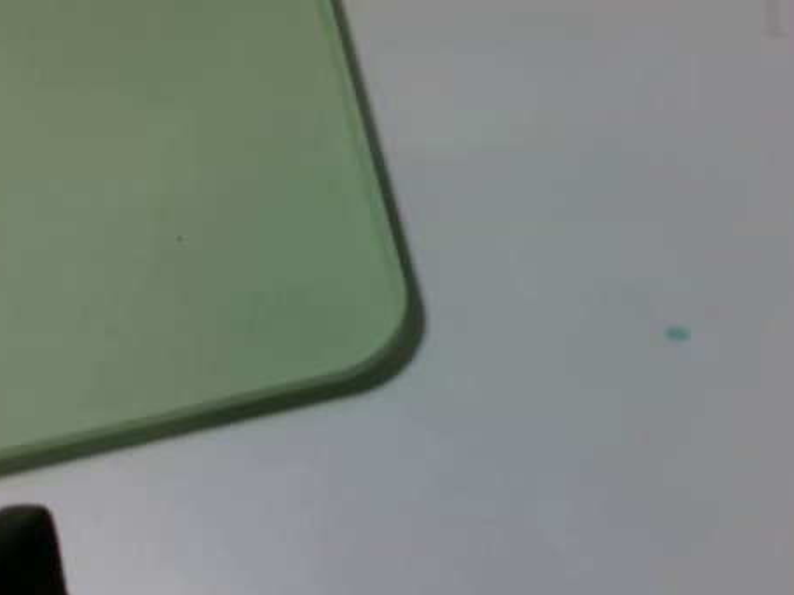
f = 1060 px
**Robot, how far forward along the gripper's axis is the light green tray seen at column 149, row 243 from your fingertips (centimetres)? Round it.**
32 centimetres.

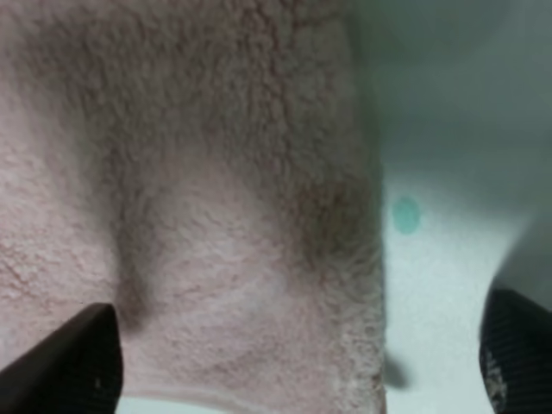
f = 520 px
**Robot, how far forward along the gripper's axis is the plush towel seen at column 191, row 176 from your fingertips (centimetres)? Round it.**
2 centimetres.

